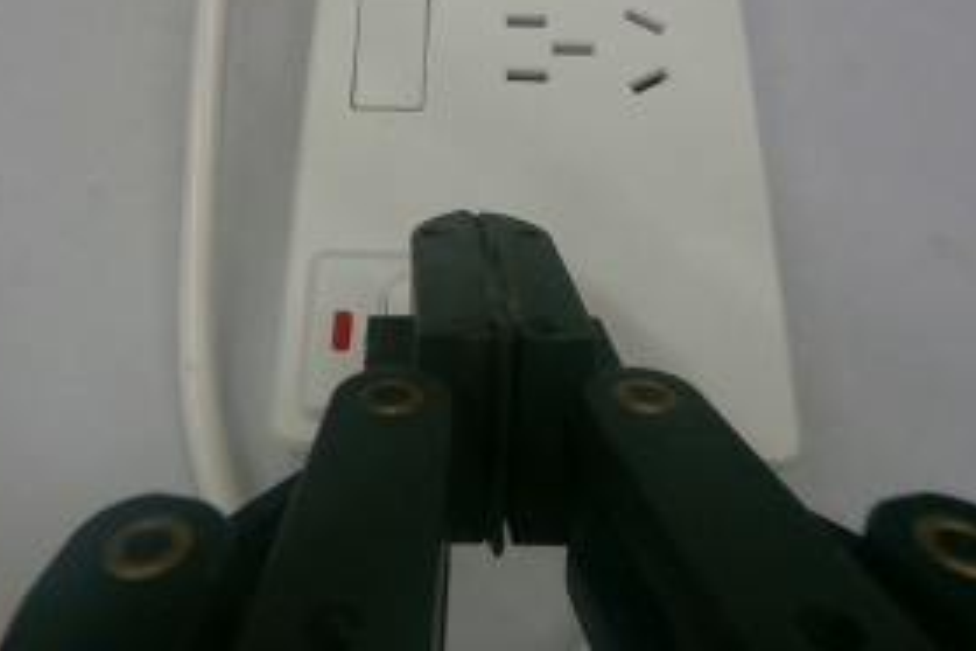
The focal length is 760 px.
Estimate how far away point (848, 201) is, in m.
0.160
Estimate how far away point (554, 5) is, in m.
0.152
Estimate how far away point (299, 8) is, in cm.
18.4
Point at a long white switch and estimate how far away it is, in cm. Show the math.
Pixel: (390, 1)
Edge pixels: (359, 45), (425, 48)
Size in the image = √((425 − 359)² + (48 − 45)²) = 66 px
True size ≈ 1.3 cm
Distance from the camera = focal length × true size / size in the image = 760 × 1.3 / 66 = 15.0 cm
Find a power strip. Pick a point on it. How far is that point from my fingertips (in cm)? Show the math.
Where the fingertips would meet: at (468, 274), depth ≈ 11.2 cm
Power strip: at (529, 92), depth ≈ 14.5 cm
Ahead = object depth − fingertip depth = 14.5 − 11.2 = 3.3 cm
Right of the fingertips ≈ 1.4 cm
Down from the fingertips ≈ -3.3 cm
Total distance = √(ahead² + right² + down²) = √(3.3² + 1.4² + (-3.3)²) = 4.9 cm
